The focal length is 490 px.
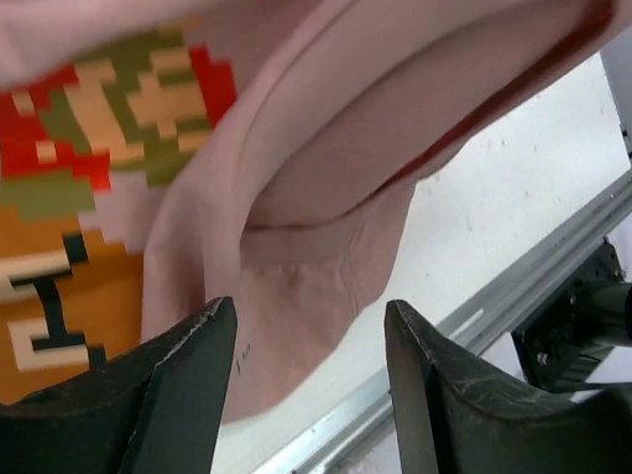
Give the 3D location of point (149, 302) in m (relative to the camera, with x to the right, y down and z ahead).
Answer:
(-0.075, 0.030, 0.219)

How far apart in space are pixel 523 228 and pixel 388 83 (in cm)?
33.9

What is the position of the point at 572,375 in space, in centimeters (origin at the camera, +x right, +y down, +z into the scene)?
(26.0, 14.0, 47.9)

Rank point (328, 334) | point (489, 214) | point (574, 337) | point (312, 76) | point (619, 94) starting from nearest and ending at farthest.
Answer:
point (312, 76), point (328, 334), point (489, 214), point (574, 337), point (619, 94)

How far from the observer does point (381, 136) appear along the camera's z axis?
0.622 feet

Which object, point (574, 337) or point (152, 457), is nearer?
point (152, 457)

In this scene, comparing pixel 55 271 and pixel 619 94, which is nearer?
pixel 55 271

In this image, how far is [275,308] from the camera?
0.902 feet

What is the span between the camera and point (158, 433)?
0.084 meters

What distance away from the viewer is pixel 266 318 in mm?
270

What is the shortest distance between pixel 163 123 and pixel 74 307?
0.290 ft

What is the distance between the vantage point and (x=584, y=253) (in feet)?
1.692

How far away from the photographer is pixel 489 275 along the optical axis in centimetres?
42.9

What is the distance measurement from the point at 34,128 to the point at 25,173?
0.019m

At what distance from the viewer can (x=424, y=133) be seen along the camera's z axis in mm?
191

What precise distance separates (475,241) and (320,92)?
11.50 inches

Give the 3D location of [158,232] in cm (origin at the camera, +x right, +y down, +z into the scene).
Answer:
(-6.6, -0.2, 20.6)

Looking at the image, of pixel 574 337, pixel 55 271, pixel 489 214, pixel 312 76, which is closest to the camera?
pixel 312 76

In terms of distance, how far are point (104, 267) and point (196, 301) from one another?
42mm

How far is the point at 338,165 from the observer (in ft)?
0.650

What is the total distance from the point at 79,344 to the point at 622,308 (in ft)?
1.454

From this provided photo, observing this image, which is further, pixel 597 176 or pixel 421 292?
pixel 597 176

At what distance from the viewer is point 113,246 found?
21.2 centimetres
